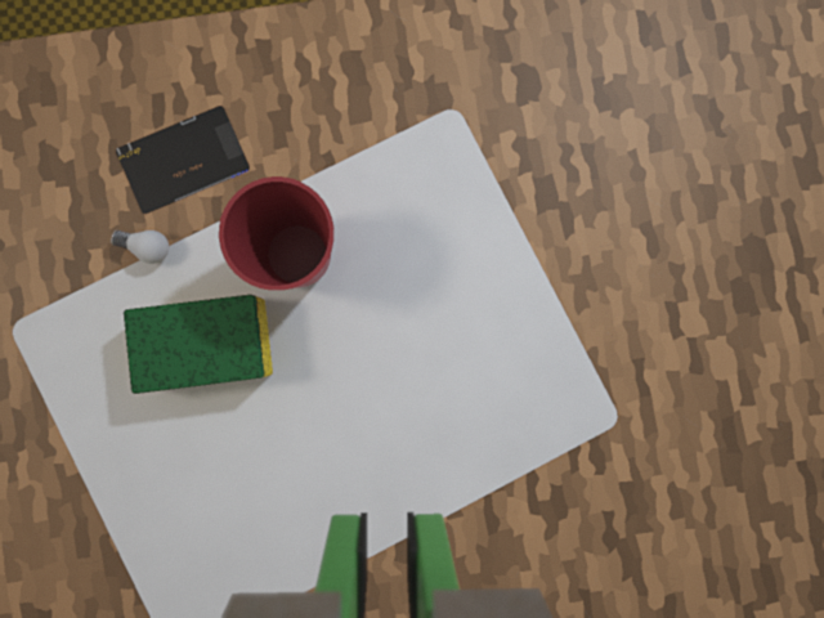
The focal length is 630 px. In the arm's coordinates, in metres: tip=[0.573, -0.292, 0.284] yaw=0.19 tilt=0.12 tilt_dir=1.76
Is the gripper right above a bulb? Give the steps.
Bulb: pixel (143, 245)
Spot straight below the gripper: (386, 406)
Gap right in the image ~ -0.170 m
Gap up in the image ~ 0.114 m
Image right, in the arm's axes = (cos(yaw), sin(yaw)) = (cos(0.19), sin(0.19)) = (0.982, 0.189)
Image up, in the arm's axes = (-sin(yaw), cos(yaw)) = (-0.189, 0.982)
Move = gap right * image right + gap up * image up = -0.170 * (0.982, 0.189) + 0.114 * (-0.189, 0.982) = (-0.188, 0.080) m
New position = tip + move = (0.573, -0.292) + (-0.188, 0.080) = (0.385, -0.212) m
Distance to move = sqrt((-0.188)**2 + 0.080**2) = 0.204 m
Lined up (within 0.02 m)? 0.204 >= 0.02, so no
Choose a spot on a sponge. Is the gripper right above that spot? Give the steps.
Sponge: pixel (197, 343)
Spot straight below the gripper: (386, 406)
Gap right in the image ~ -0.127 m
Gap up in the image ~ 0.046 m
Image right, in the arm's axes = (cos(yaw), sin(yaw)) = (cos(0.19), sin(0.19)) = (0.982, 0.189)
Image up, in the arm's axes = (-sin(yaw), cos(yaw)) = (-0.189, 0.982)
Move = gap right * image right + gap up * image up = -0.127 * (0.982, 0.189) + 0.046 * (-0.189, 0.982) = (-0.133, 0.021) m
New position = tip + move = (0.573, -0.292) + (-0.133, 0.021) = (0.440, -0.271) m
Distance to move = sqrt((-0.133)**2 + 0.021**2) = 0.135 m
Lined up (within 0.02 m)? 0.135 >= 0.02, so no
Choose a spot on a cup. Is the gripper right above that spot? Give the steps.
Cup: pixel (277, 234)
Spot straight below the gripper: (386, 406)
Gap right in the image ~ -0.081 m
Gap up in the image ~ 0.126 m
Image right, in the arm's axes = (cos(yaw), sin(yaw)) = (cos(0.19), sin(0.19)) = (0.982, 0.189)
Image up, in the arm's axes = (-sin(yaw), cos(yaw)) = (-0.189, 0.982)
Move = gap right * image right + gap up * image up = -0.081 * (0.982, 0.189) + 0.126 * (-0.189, 0.982) = (-0.103, 0.108) m
New position = tip + move = (0.573, -0.292) + (-0.103, 0.108) = (0.470, -0.184) m
Distance to move = sqrt((-0.103)**2 + 0.108**2) = 0.149 m
Lined up (within 0.02 m)? 0.149 >= 0.02, so no
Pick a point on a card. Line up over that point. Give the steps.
Card: pixel (182, 160)
Spot straight below the gripper: (386, 406)
Gap right in the image ~ -0.153 m
Gap up in the image ~ 0.181 m
Image right, in the arm's axes = (cos(yaw), sin(yaw)) = (cos(0.19), sin(0.19)) = (0.982, 0.189)
Image up, in the arm's axes = (-sin(yaw), cos(yaw)) = (-0.189, 0.982)
Move = gap right * image right + gap up * image up = -0.153 * (0.982, 0.189) + 0.181 * (-0.189, 0.982) = (-0.184, 0.149) m
New position = tip + move = (0.573, -0.292) + (-0.184, 0.149) = (0.389, -0.143) m
Distance to move = sqrt((-0.184)**2 + 0.149**2) = 0.237 m
Lined up already (within 0.02 m)? 0.237 >= 0.02, so no
